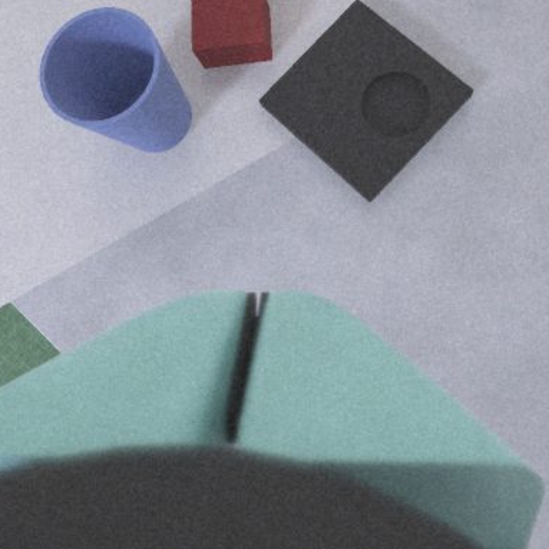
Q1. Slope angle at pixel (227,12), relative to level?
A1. 0°.

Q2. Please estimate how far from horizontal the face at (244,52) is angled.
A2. 90°.

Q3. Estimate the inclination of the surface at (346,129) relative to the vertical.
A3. 90°.

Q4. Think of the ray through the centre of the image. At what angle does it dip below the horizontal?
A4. 77°.

